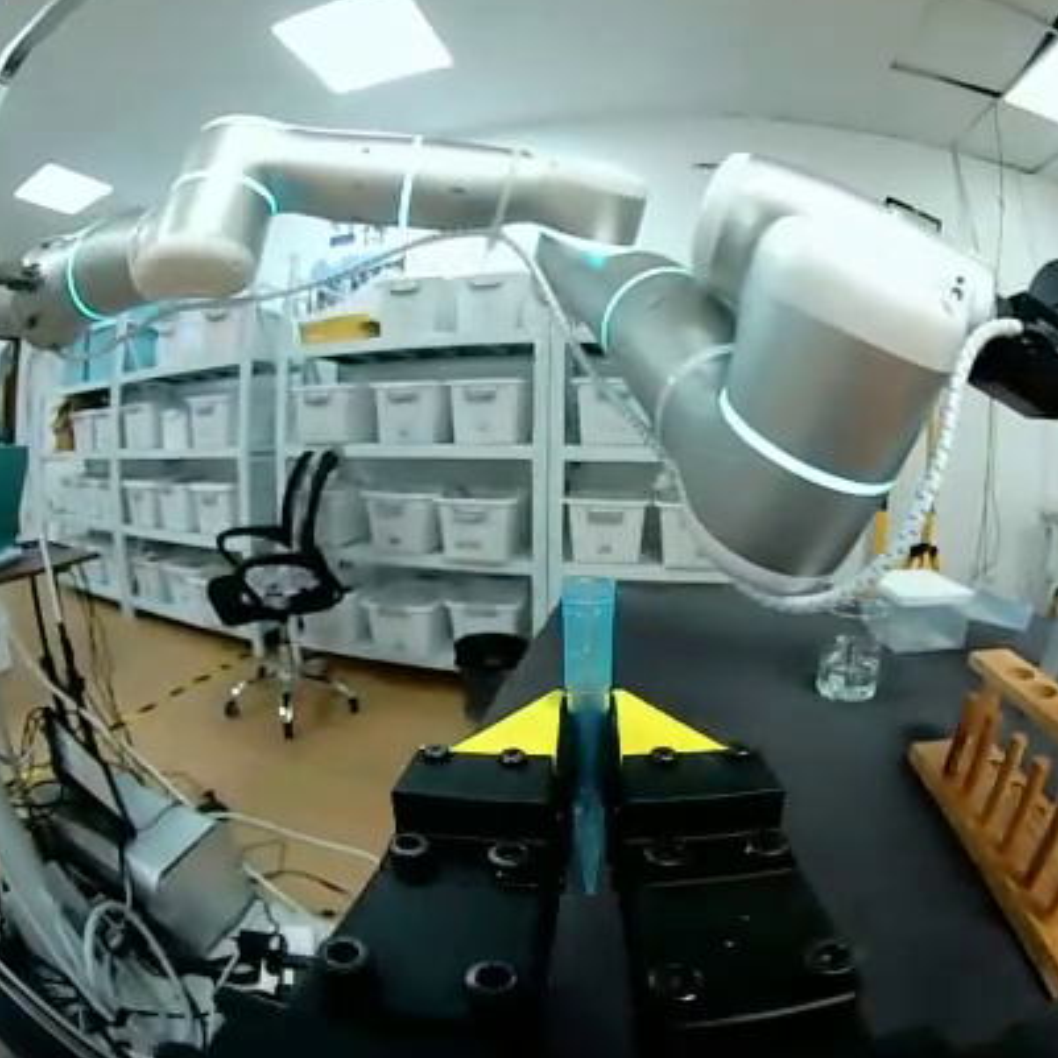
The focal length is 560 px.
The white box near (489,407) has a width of 0.29 m.
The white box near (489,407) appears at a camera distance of 1.97 m.
